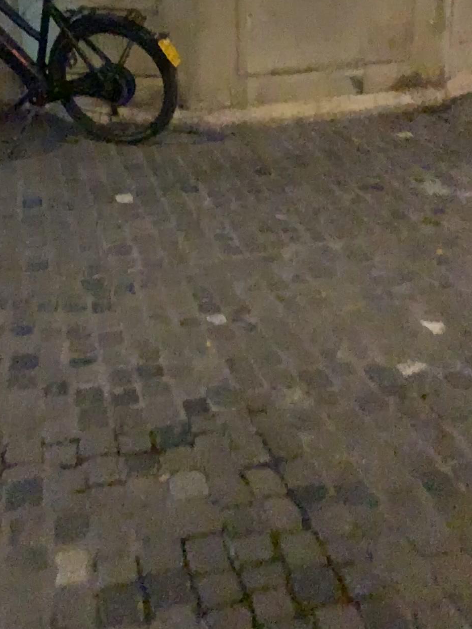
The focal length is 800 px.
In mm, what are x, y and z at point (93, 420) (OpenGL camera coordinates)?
(-381, -281, -2154)

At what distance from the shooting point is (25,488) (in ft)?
6.25

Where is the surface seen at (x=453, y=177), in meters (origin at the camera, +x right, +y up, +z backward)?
(1.03, 0.65, -3.85)

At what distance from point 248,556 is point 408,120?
11.1 ft

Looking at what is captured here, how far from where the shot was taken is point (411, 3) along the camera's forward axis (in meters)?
4.40

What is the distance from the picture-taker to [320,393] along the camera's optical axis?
227 centimetres

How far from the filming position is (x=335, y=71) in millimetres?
4415

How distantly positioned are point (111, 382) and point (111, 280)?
0.65 m

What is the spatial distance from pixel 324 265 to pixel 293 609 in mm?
1621

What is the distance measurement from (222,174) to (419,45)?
1.56 meters

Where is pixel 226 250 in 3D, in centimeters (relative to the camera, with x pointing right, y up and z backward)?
(-4, 25, -311)

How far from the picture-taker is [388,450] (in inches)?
80.3

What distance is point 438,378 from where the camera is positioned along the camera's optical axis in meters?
2.34

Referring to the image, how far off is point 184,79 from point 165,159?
0.52 meters

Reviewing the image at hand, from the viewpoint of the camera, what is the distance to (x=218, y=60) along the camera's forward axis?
4.18 metres

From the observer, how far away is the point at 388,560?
5.62ft

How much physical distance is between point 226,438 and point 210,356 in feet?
1.38

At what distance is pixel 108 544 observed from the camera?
1.74 metres
